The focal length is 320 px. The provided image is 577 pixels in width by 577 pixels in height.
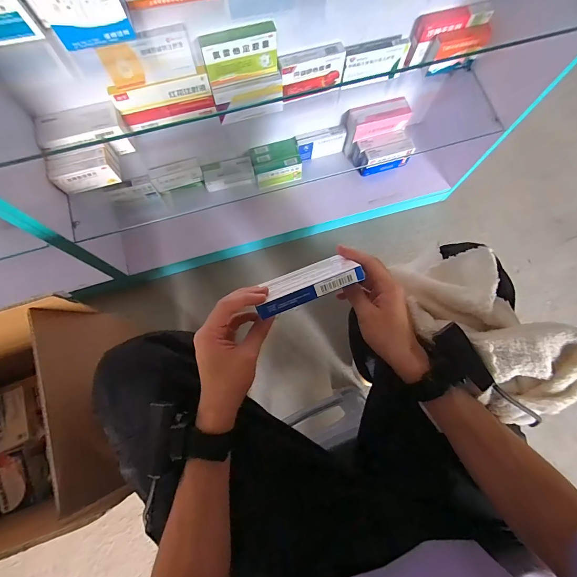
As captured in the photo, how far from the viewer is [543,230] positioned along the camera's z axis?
0.97 metres

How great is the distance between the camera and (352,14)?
0.60 meters

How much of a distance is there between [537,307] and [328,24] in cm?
105.3

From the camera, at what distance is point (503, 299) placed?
38.2cm

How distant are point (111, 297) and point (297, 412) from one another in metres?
0.58

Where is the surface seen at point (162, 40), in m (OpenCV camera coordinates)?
(-0.219, -0.429, 0.547)

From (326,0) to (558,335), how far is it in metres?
0.61

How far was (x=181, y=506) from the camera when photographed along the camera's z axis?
1.018ft

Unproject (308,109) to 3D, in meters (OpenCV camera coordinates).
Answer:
(0.054, -0.491, 0.865)

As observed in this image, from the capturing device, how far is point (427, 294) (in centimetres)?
38.6

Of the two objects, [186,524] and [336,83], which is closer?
[186,524]

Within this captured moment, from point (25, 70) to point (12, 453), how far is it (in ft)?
2.53

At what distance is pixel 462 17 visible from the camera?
0.65 m

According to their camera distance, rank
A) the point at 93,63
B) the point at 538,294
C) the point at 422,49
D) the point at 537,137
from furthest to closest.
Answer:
the point at 538,294 > the point at 537,137 > the point at 422,49 > the point at 93,63

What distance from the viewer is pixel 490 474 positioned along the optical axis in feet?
1.08

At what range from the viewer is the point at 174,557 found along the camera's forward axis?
0.29 meters

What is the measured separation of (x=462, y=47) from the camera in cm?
68.3

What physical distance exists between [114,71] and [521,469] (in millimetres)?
836

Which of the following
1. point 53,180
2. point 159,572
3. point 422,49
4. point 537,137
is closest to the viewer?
point 159,572

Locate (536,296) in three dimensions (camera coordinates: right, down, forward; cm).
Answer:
(82.8, 2.5, 105.4)

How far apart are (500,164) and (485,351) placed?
0.90 meters

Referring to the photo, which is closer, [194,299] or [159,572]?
[159,572]

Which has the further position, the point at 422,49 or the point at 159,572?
the point at 422,49
